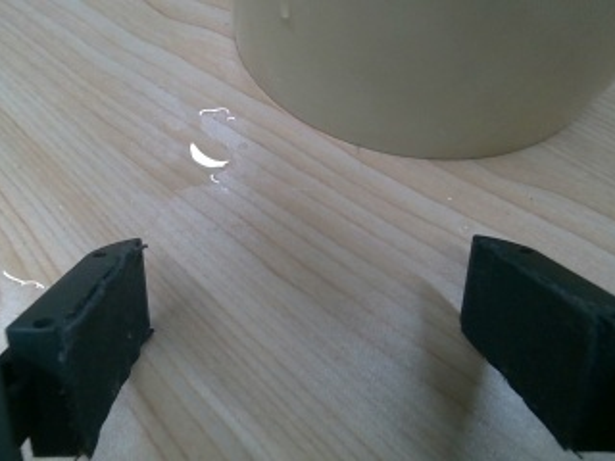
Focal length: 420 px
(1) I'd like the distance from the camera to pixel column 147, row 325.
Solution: 3.7 in.
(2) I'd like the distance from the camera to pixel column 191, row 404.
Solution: 3.6 in.
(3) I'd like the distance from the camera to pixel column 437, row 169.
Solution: 5.1 in.
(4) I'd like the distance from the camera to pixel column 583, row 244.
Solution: 4.7 in.
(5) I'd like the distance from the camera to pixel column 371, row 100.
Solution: 4.6 in.
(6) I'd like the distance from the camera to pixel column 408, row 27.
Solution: 3.7 in.
